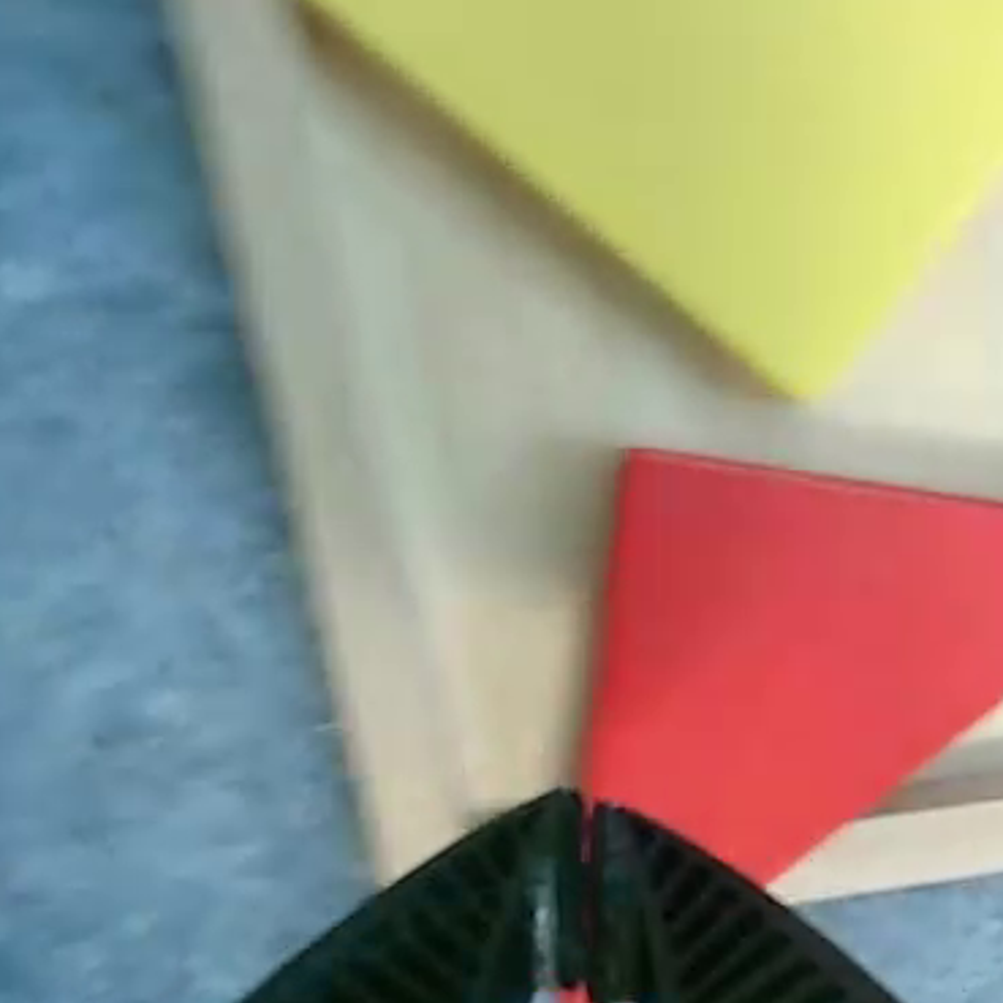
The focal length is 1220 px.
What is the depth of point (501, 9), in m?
0.123
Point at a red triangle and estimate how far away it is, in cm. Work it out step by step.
Position in the image: (827, 631)
Endpoints: (863, 814), (912, 489)
Size in the image = √((912 - 863)² + (814 - 489)²) = 329 px
Actual size ≈ 4.0 cm
Depth = focal length × actual size / size in the image = 1220 × 4.0 / 329 = 14.8 cm
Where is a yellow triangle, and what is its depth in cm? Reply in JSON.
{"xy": [773, 112], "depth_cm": 12.7}
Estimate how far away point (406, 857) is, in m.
0.148
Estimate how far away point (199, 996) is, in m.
0.156
